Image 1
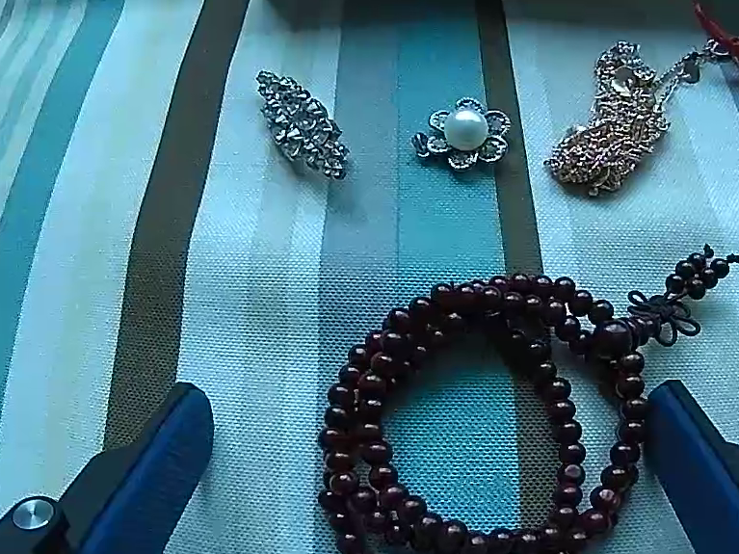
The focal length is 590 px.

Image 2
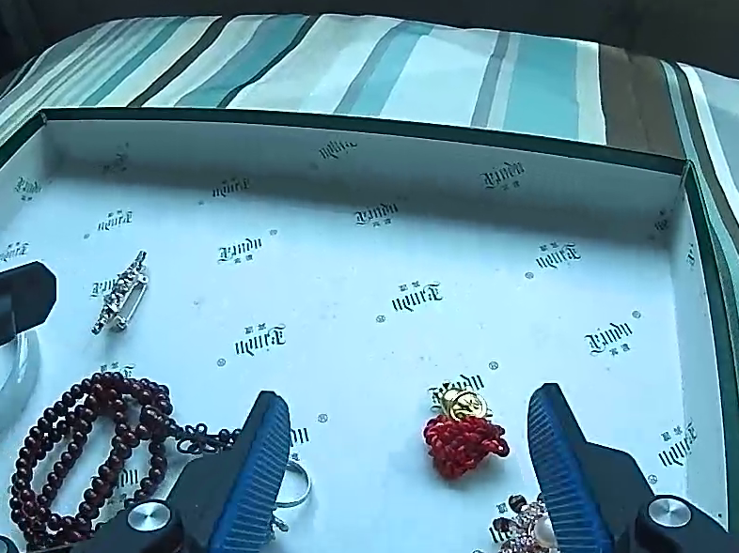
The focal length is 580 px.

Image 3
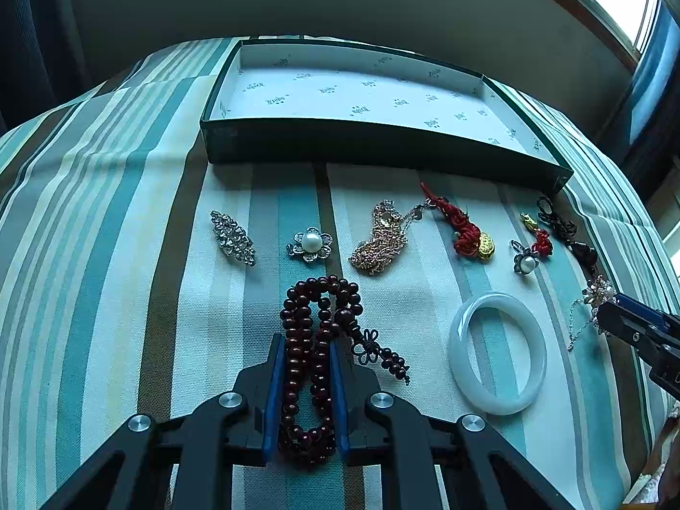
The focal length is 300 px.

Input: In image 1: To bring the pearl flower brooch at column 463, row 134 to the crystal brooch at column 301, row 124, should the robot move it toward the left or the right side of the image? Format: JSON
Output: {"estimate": "left"}
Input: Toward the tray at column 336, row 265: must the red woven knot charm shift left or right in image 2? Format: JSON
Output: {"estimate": "left"}
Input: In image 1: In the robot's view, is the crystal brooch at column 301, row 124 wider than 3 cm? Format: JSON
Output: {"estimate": false}
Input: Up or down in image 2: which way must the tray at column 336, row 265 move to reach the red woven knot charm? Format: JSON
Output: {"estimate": "down"}
